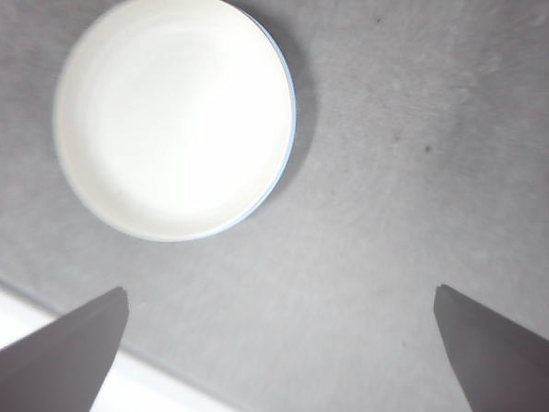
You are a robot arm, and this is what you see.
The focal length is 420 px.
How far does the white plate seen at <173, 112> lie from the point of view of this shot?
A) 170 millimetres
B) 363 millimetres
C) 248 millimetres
B
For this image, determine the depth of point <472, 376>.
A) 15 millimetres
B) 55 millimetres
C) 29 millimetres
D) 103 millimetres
D
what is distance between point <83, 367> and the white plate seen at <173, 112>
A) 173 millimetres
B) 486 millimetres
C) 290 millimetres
C
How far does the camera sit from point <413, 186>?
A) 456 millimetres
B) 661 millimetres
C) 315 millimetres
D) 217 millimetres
C
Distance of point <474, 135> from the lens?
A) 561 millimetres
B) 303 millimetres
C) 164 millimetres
B
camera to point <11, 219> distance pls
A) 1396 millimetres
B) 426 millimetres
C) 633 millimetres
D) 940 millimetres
B
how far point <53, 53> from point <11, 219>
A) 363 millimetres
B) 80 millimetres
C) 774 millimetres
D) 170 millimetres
D
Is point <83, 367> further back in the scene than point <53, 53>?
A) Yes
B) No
B
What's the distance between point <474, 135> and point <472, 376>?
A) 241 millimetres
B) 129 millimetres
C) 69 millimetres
A
